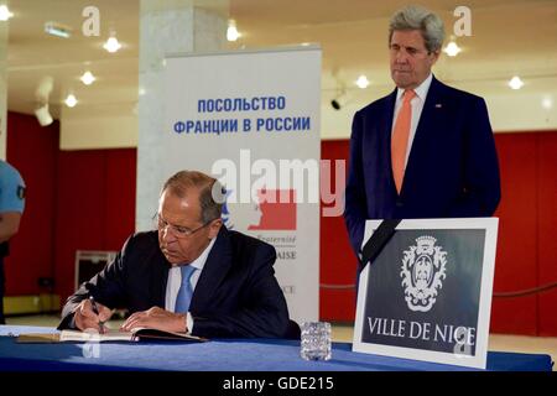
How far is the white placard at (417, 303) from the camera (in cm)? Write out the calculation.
Edges: (429, 218), (429, 361)
Physical size ≈ 27.8 cm
Size in pixels = 361 - 218 = 143 px
Focal length ≈ 870 px
Depth = focal length × physical size / size in pixels = 870 × 27.8 / 143 = 169.1 cm
